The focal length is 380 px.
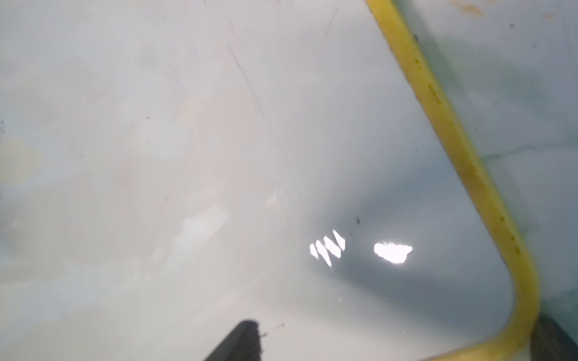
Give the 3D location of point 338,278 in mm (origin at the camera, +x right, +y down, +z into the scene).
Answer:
(17, 29, 123)

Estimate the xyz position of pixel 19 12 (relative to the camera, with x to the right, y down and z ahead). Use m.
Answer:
(-0.109, -0.068, 0.183)

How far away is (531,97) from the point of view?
0.255 ft

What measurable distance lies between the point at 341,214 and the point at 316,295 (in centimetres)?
2.9

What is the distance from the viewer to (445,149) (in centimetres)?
9.3

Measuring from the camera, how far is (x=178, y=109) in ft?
0.472

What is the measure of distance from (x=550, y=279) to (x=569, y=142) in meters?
0.034

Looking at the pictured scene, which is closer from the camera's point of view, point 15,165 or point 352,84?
point 352,84

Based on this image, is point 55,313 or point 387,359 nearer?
point 387,359

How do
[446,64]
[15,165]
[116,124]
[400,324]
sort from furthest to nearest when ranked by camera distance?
[15,165], [116,124], [400,324], [446,64]

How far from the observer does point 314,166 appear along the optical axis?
118 mm

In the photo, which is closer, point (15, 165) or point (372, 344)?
point (372, 344)

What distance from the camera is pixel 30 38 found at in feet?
0.601

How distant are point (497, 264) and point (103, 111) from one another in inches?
6.01

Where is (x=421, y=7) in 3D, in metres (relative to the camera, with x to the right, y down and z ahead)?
(0.033, -0.041, 0.087)

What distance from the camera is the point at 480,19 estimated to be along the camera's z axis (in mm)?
80

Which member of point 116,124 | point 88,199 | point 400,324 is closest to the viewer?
point 400,324

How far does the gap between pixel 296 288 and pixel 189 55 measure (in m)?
0.082

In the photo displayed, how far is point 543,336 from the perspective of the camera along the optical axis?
7.7cm

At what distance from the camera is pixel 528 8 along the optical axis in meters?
0.073

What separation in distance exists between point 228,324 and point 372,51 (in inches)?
4.30

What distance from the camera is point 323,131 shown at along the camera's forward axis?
113 mm

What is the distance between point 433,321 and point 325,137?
0.194 ft
